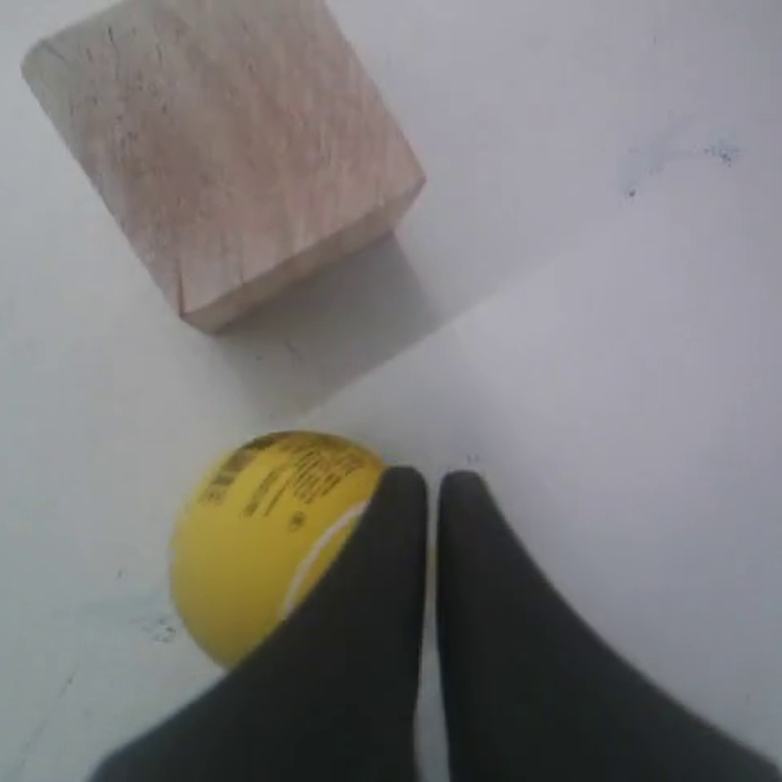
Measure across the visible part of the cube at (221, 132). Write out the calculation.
Actual size ≈ 6.1 cm
Edges: (106, 203), (353, 52)
Size in the image = √((353 − 106)² + (203 − 52)²) = 289 px
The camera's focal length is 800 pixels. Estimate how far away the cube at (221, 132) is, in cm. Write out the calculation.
Distance from the camera = focal length × actual size / size in the image = 800 × 6.1 / 289 = 16.9 cm
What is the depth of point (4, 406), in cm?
21.2
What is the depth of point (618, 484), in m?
0.242
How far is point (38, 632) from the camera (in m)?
0.208
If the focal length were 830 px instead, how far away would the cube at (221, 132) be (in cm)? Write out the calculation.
Distance from the camera = focal length × actual size / size in the image = 830 × 6.1 / 289 = 17.5 cm
